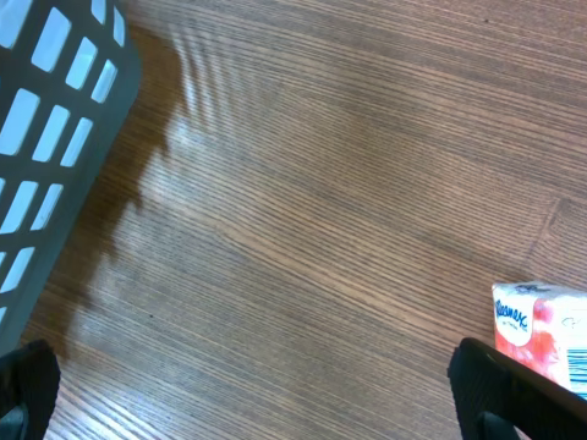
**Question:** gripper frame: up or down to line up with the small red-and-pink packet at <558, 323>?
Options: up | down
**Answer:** down

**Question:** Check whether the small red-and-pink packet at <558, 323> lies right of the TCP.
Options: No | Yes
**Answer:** Yes

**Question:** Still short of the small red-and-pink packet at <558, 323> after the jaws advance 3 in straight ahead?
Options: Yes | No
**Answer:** No

